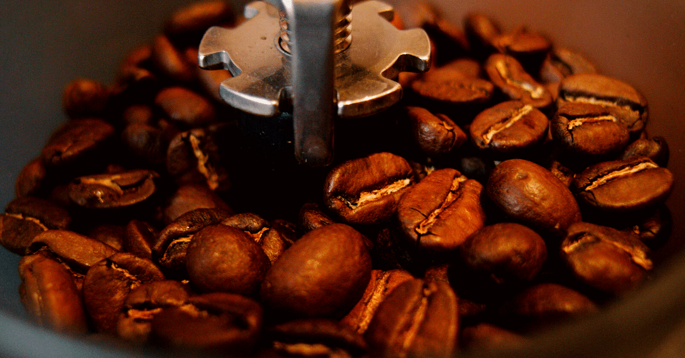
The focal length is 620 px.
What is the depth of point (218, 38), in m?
0.076
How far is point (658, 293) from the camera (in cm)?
4.5
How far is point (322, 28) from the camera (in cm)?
5.7
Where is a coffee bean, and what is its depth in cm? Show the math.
Pixel: (319, 275)
Edges: (266, 307), (366, 245)
Apparent size = √((366 − 266)² + (307 − 245)²) = 118 px
Real size ≈ 1.1 cm
Distance from the camera = focal length × real size / apparent size = 620 × 1.1 / 118 = 5.8 cm
